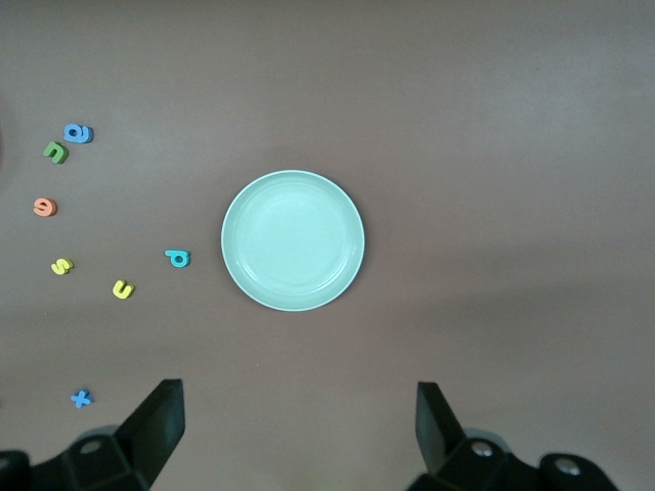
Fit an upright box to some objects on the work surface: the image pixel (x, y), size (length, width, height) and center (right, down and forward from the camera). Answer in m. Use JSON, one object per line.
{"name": "light turquoise plate", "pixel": [292, 239], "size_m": [0.196, 0.195, 0.020], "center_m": [-0.049, -0.005, 0.569]}

